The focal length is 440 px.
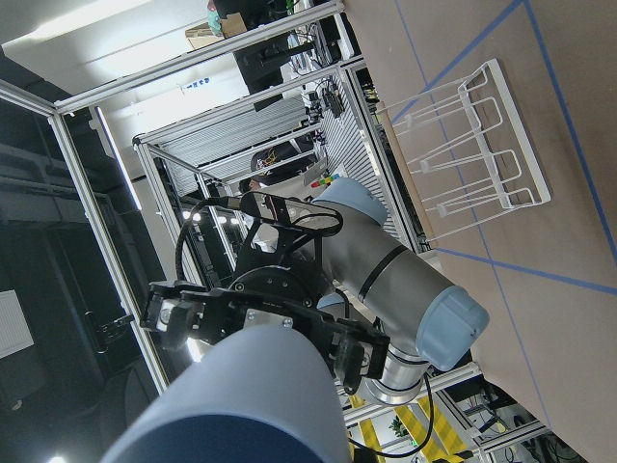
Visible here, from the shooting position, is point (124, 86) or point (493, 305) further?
point (124, 86)

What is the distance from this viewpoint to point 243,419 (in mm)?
166

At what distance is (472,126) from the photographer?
0.800 meters

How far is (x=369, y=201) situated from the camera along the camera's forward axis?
52.0 cm

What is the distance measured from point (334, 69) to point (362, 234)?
5.308 feet

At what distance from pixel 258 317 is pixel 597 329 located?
23.80 inches

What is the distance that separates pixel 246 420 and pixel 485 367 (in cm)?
128.5

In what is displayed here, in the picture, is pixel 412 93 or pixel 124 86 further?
pixel 124 86

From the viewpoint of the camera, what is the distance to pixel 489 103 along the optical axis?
28.39 inches

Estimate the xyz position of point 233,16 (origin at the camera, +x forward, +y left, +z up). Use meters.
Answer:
(2.064, 0.348, 0.990)

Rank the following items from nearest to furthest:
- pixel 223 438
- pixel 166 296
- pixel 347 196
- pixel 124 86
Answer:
pixel 223 438, pixel 166 296, pixel 347 196, pixel 124 86

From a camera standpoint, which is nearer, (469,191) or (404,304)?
(404,304)

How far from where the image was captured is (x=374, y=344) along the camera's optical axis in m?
0.267

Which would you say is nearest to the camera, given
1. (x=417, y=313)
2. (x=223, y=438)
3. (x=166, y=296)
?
(x=223, y=438)

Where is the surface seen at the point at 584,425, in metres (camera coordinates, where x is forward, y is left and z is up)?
(0.808, -0.504, -0.358)

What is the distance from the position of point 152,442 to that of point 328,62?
2.139 m

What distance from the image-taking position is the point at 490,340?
1149 millimetres

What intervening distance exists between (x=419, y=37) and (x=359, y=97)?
3.428 feet

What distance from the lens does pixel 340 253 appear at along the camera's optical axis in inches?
19.31

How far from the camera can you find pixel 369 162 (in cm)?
198.2

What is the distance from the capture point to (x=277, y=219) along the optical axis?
1.205 ft

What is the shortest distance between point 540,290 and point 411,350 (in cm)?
42.3

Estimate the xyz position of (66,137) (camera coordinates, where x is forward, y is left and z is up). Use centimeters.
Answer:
(127.8, 69.8, 26.6)
